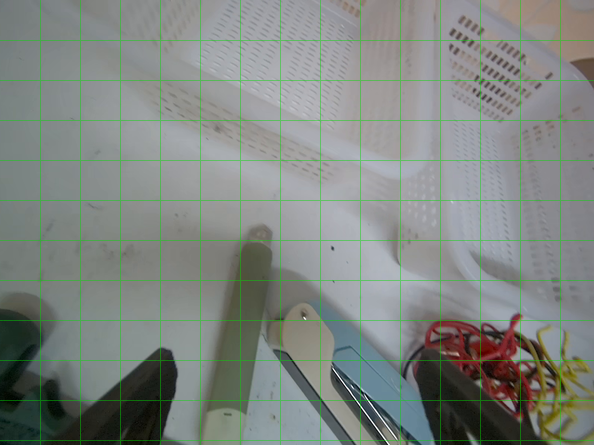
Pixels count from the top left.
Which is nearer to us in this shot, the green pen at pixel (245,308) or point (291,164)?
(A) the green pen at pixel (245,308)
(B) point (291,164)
A

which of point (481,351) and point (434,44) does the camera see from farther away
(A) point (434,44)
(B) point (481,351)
A

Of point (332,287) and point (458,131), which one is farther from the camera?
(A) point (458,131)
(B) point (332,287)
A

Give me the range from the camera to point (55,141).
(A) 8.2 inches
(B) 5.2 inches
A

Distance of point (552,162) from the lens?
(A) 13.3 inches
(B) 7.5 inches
A

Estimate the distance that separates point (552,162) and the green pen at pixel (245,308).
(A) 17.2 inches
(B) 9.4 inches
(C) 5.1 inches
A

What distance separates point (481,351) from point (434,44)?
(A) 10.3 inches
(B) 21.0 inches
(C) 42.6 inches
A

